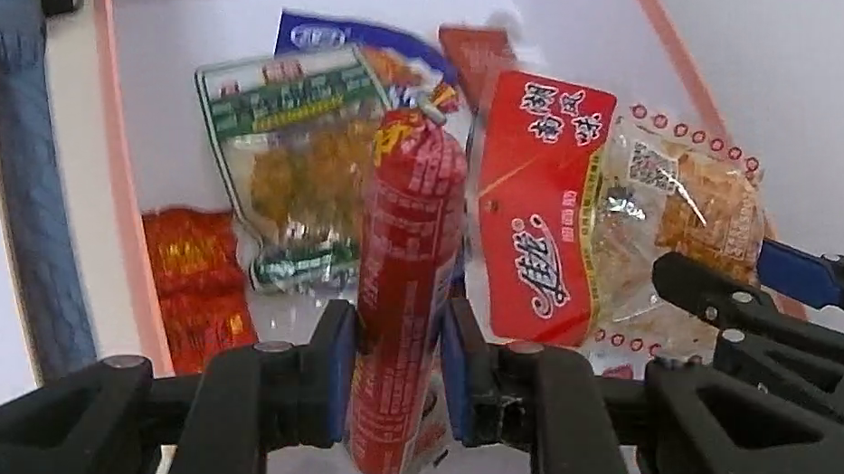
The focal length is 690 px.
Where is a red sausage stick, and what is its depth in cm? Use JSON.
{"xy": [405, 260], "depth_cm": 12.4}
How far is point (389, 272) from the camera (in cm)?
12.6
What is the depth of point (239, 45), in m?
0.399
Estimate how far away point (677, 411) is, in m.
0.080
